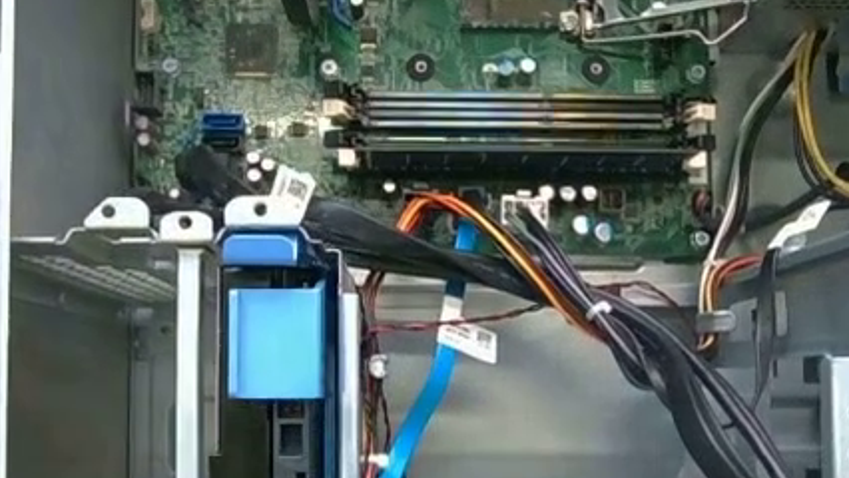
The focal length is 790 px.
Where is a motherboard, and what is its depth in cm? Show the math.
Pixel: (367, 26)
Opposite edges: (138, 63), (712, 63)
Size in the image = 712 - 138 = 574 px
True size ≈ 24.4 cm
Depth = focal length · true size / size in the image = 790 · 24.4 / 574 = 33.6 cm
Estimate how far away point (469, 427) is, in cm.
34.7
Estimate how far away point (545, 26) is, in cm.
33.5
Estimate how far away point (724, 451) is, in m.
0.23
